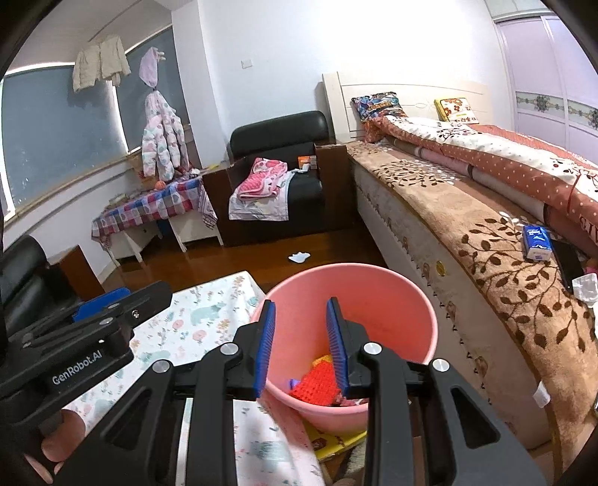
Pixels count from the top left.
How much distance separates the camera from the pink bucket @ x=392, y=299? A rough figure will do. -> The picture puts the pink bucket @ x=392, y=299 at a depth of 1ft.
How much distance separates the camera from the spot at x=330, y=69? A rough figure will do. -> The picture puts the spot at x=330, y=69 at a depth of 5ft.
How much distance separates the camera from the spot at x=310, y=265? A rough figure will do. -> The picture puts the spot at x=310, y=265 at a depth of 4ft.
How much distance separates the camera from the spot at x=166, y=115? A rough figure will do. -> The picture puts the spot at x=166, y=115 at a depth of 5ft.
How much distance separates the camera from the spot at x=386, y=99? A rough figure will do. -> The picture puts the spot at x=386, y=99 at a depth of 5ft.
